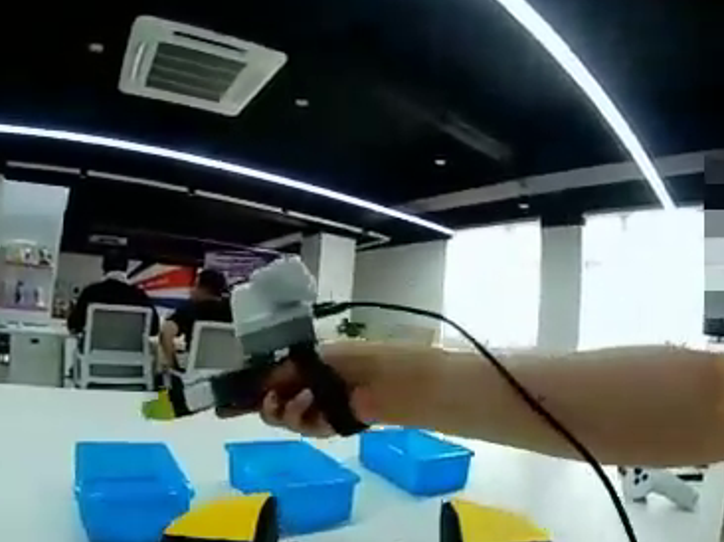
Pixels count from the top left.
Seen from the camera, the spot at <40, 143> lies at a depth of 3339 millimeters.
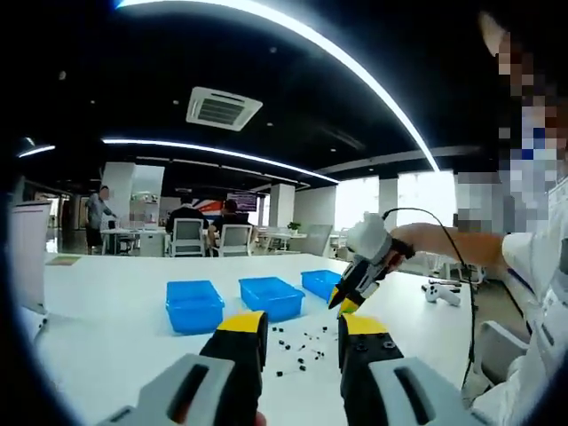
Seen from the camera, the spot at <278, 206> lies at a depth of 5030 millimeters.
